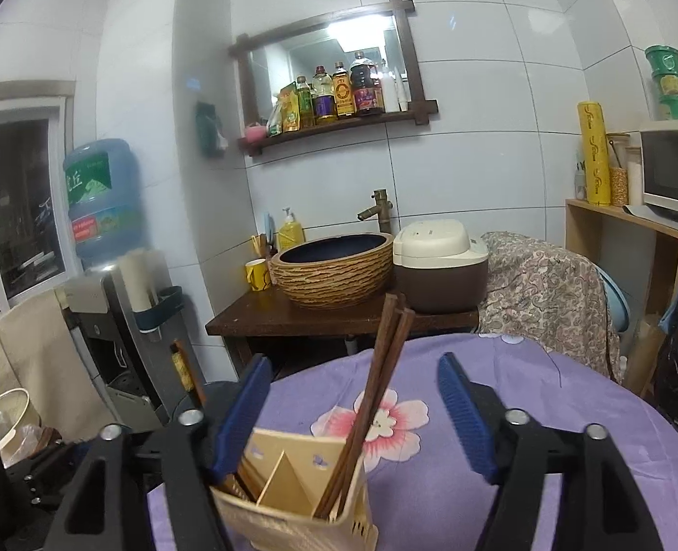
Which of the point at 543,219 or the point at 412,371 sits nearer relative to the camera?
the point at 412,371

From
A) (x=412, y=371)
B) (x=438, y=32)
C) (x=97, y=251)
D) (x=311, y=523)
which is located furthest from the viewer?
(x=438, y=32)

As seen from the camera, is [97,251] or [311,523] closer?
[311,523]

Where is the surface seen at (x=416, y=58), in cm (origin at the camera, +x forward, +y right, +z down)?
(84.6, 26.8, -78.6)

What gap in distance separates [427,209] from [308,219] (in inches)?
18.07

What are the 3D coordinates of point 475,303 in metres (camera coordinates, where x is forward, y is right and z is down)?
(0.656, 0.323, 0.066)

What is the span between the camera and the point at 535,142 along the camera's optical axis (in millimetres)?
862

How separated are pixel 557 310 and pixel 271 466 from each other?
72.0 cm

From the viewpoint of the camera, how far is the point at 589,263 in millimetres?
570

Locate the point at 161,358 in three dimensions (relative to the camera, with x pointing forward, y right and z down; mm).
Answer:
(833, -589, 267)

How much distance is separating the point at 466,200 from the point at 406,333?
0.985 meters

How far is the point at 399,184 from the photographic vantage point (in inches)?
41.18

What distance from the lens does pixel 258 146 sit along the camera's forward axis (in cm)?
105.1

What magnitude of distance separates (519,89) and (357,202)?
2.601ft

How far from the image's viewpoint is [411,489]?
26.6 centimetres

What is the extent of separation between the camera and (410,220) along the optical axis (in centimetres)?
107.8

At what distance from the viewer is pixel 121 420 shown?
86.6 cm

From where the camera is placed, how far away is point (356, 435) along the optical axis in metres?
0.176

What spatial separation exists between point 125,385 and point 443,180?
1.368 meters

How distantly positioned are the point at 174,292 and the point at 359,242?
634 millimetres

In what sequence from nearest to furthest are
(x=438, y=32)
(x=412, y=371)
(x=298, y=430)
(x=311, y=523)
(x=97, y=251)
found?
(x=311, y=523)
(x=298, y=430)
(x=412, y=371)
(x=97, y=251)
(x=438, y=32)

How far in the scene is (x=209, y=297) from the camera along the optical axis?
90.8 centimetres

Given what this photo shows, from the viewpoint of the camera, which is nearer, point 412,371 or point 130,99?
point 412,371
